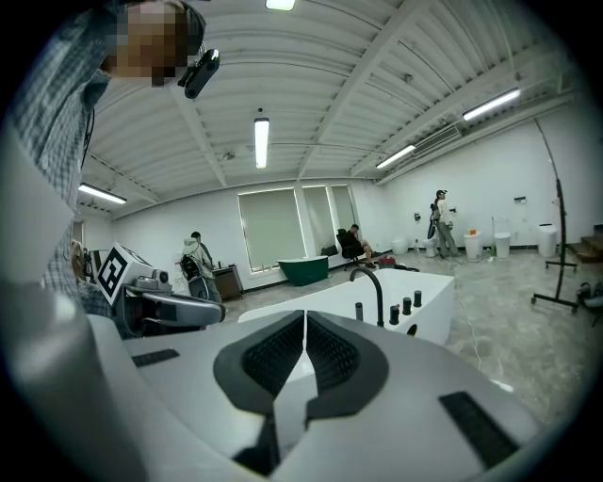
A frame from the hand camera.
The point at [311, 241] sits 409.3 centimeters from the camera.
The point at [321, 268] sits 336.6 centimeters from the camera.
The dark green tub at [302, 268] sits 318.3 centimeters from the camera.
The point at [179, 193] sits 281.2 centimeters from the camera.
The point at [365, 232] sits 454.9 centimeters from the camera.
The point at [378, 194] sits 479.8 centimeters from the camera.
